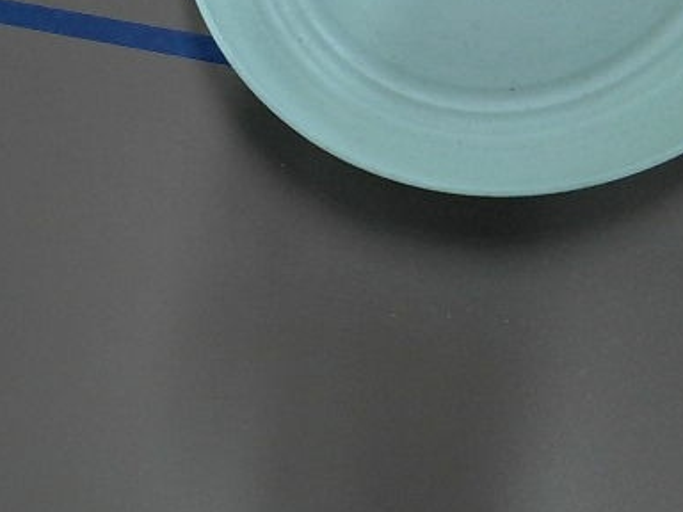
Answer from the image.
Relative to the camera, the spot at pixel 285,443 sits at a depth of 13 inches.
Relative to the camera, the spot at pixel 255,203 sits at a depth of 13 inches.
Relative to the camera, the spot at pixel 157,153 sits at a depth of 13 inches.
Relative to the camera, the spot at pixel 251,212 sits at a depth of 13 inches.
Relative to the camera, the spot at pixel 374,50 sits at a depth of 12 inches.
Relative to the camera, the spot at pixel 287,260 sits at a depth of 13 inches.
